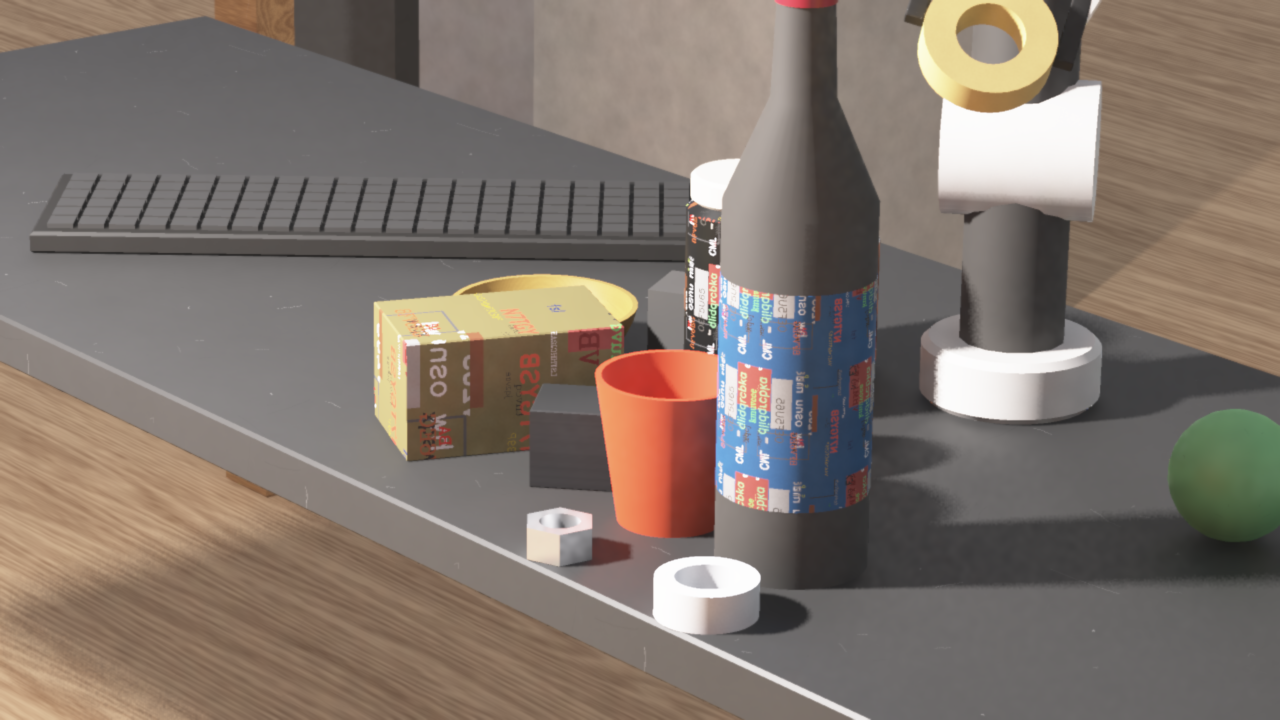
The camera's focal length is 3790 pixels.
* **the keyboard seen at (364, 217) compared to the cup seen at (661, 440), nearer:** The cup
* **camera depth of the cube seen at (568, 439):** 1.96 metres
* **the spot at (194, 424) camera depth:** 2.08 metres
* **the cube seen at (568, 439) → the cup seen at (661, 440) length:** 0.09 metres
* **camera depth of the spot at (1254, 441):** 1.88 metres
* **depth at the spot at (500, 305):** 2.04 metres
